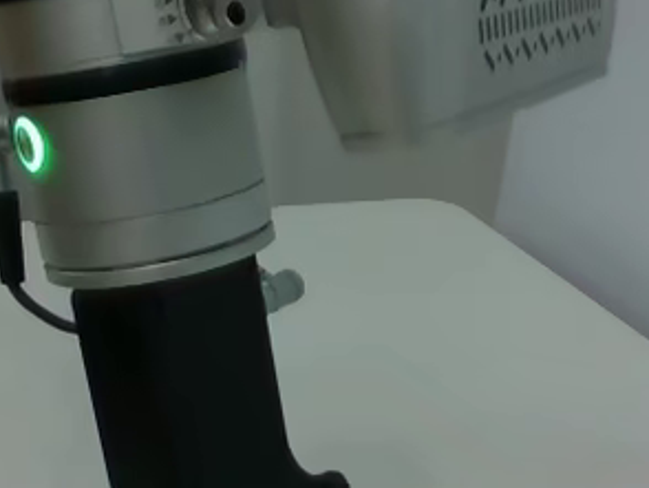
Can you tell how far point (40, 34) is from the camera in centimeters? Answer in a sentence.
From the look of it, point (40, 34) is 28.2 cm from the camera.
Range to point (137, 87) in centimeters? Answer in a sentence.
In camera coordinates, point (137, 87) has a depth of 28.3 cm.
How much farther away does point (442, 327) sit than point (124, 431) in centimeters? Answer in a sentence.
The offset in depth of point (442, 327) relative to point (124, 431) is 38.1 cm.
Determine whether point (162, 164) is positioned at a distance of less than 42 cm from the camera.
yes
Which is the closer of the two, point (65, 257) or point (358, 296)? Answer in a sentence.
When point (65, 257) and point (358, 296) are compared by distance to the camera, the closer is point (65, 257).
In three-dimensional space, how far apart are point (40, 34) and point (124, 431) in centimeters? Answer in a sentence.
The Euclidean distance from point (40, 34) to point (124, 431) measures 9.1 cm.
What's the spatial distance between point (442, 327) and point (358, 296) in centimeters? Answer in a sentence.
The straight-line distance between point (442, 327) and point (358, 296) is 5.0 cm.
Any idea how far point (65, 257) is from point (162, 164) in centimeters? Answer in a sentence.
Point (162, 164) lies at a distance from point (65, 257) of about 3.1 cm.
